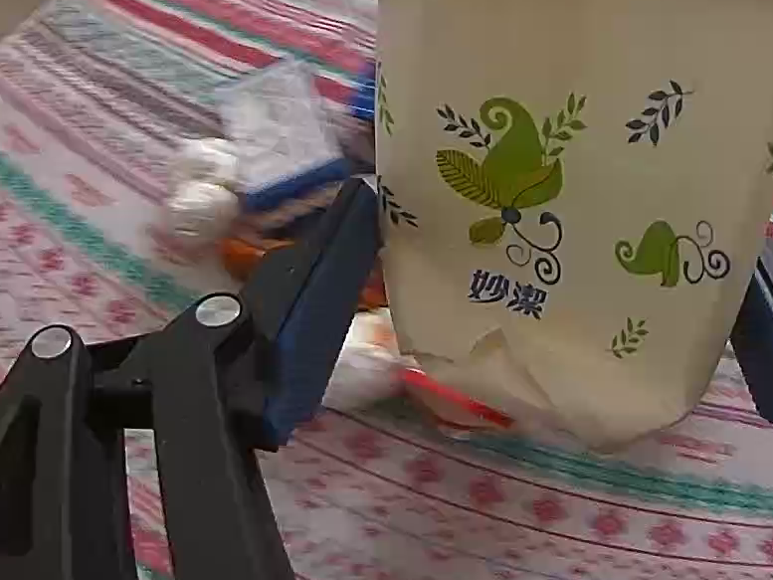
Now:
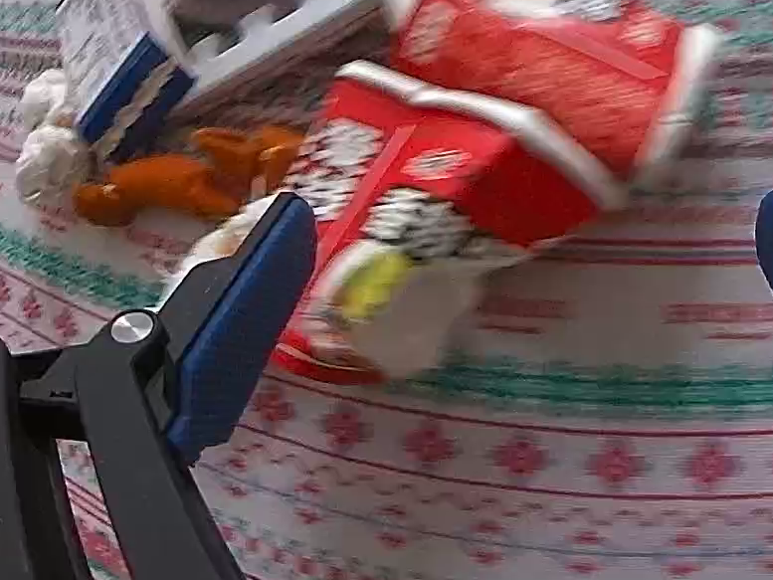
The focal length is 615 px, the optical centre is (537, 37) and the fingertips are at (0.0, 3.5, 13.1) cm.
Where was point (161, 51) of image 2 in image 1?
[346, 174]
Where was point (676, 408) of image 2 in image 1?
[652, 494]
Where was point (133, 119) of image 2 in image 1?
[302, 212]
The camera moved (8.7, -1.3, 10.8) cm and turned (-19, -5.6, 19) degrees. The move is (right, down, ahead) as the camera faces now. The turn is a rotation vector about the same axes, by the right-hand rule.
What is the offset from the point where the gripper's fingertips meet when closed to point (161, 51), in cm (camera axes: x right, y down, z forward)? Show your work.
Same point in image 1: (346, 174)
Lens distortion: too large to triangulate
Depth by eye ≈ 20.1 cm
Right of the camera ≈ -14.2 cm
Down from the camera ≈ 0.5 cm
Offset = (right, down, depth) − fingertips = (-14.2, 0.5, 20.1) − (0.0, 3.5, 13.1) = (-14.2, -3.0, 7.0) cm
Between the fingers? no
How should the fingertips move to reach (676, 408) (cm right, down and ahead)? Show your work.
Same point in image 1: (652, 494)
Lens distortion: too large to triangulate
Depth by eye ≈ 15.5 cm
Right of the camera ≈ 4.2 cm
Down from the camera ≈ 11.0 cm
Offset = (right, down, depth) − fingertips = (4.2, 11.0, 15.5) − (0.0, 3.5, 13.1) = (4.2, 7.5, 2.4) cm
Between the fingers? no
